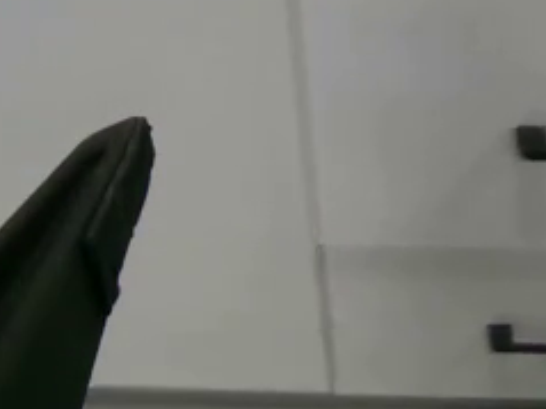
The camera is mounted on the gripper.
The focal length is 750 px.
Prompt: please estimate depth for pixel x=448, y=110
No need to be exact.
Response: Depth: 45 cm.

Prompt: please estimate depth for pixel x=204, y=225
No need to be exact.
Response: Depth: 54 cm.

Prompt: please estimate depth for pixel x=227, y=307
No need to be exact.
Response: Depth: 60 cm.

Prompt: please estimate depth for pixel x=414, y=254
No need to be exact.
Response: Depth: 54 cm.

Prompt: please estimate depth for pixel x=257, y=293
No need to be exact.
Response: Depth: 59 cm.

Prompt: please estimate depth for pixel x=407, y=46
No need to be exact.
Response: Depth: 42 cm.

